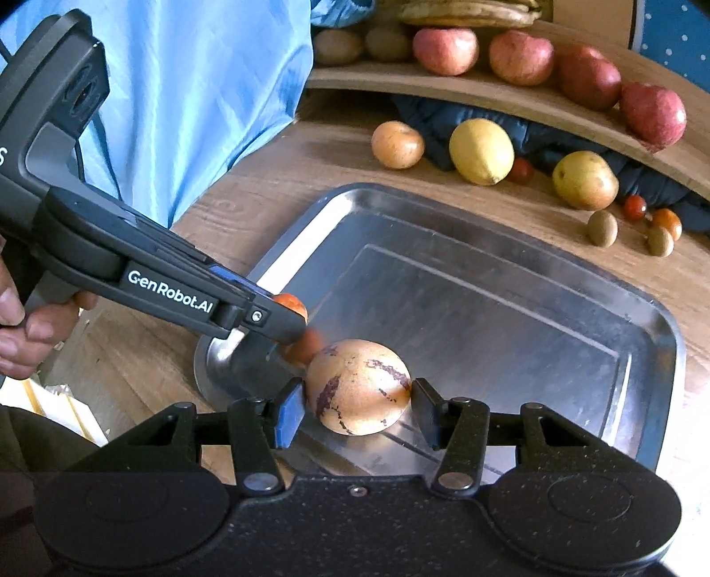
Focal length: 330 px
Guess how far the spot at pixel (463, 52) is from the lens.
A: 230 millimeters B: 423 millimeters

A

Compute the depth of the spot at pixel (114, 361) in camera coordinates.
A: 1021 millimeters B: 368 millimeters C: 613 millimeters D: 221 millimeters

D

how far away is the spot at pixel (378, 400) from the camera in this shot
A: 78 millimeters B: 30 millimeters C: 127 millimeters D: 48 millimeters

C

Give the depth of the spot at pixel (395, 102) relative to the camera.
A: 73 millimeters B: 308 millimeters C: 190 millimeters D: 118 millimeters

B

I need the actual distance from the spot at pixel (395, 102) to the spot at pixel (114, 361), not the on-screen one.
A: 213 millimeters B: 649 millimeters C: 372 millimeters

C

